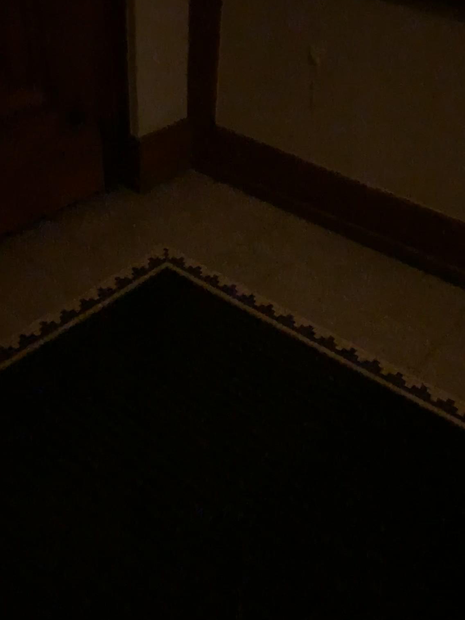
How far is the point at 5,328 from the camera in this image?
1.99 metres

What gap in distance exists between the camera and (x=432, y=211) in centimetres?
228

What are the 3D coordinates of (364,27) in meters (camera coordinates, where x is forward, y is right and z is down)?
(2.12, 0.43, -0.92)

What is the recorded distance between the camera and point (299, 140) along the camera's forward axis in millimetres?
2489

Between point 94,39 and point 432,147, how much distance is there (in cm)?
123

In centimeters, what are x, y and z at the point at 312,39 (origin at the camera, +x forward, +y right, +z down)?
(225, 27, -93)

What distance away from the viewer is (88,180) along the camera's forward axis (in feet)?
8.30

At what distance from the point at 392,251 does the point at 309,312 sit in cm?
49

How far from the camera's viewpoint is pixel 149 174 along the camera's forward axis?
105 inches

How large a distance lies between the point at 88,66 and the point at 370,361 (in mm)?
1431

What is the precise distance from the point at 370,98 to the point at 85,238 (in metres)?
1.12

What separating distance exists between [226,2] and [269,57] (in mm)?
260

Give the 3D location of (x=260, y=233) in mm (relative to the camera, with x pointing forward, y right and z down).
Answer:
(2489, 106, -296)

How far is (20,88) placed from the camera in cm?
211

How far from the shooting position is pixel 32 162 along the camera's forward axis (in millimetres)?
2269

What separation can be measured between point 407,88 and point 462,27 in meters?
0.25

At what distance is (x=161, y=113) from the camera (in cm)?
260

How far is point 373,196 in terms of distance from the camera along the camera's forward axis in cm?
239
